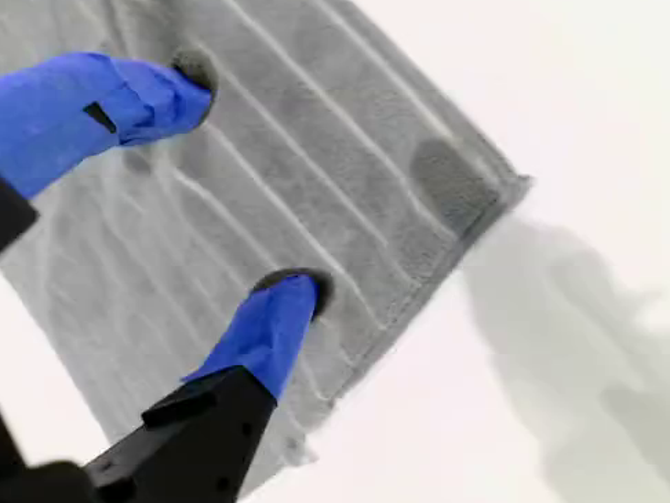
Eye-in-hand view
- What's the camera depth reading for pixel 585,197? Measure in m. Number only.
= 0.161
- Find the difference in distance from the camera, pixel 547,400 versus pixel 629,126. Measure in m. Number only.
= 0.031
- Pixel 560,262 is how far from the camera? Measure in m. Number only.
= 0.170
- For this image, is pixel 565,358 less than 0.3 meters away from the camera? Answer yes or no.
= yes
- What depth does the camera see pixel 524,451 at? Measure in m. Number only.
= 0.188
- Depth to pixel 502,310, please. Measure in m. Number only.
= 0.181
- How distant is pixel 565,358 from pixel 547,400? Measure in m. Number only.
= 0.014
